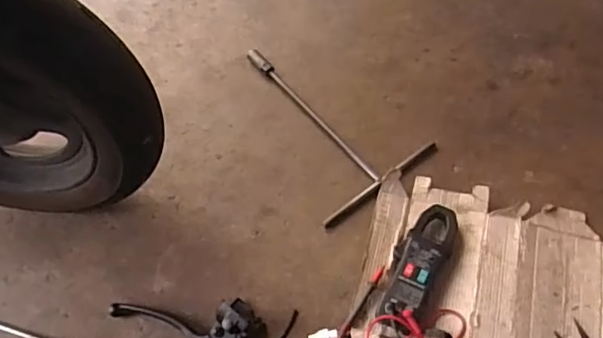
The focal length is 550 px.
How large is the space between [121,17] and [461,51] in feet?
1.905

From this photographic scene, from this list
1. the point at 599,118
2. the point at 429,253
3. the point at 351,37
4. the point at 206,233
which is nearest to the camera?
the point at 429,253

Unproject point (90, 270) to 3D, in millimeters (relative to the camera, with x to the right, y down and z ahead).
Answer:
(-274, 132, 711)

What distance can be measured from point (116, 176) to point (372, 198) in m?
0.328

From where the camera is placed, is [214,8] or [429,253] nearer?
[429,253]

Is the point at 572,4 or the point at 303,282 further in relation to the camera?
the point at 572,4

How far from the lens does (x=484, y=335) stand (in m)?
0.626

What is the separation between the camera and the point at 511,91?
0.825 m

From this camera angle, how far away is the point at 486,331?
0.627m

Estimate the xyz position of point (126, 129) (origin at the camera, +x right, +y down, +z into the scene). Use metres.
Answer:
(-0.179, -0.040, 0.557)

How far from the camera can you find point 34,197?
2.252 feet

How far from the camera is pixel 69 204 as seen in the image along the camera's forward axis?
699 millimetres

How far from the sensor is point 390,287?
0.646 metres

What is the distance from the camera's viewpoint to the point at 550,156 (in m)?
0.762

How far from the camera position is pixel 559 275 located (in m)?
0.670

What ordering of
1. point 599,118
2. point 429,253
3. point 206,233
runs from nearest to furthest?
1. point 429,253
2. point 206,233
3. point 599,118

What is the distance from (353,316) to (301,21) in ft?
1.706

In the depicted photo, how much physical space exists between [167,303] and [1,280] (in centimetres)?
22.8

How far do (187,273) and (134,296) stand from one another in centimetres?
7.0

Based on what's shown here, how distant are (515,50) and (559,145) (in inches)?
7.53

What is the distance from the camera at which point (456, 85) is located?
0.833m

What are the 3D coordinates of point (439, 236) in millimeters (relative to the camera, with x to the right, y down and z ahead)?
(177, 86, 699)
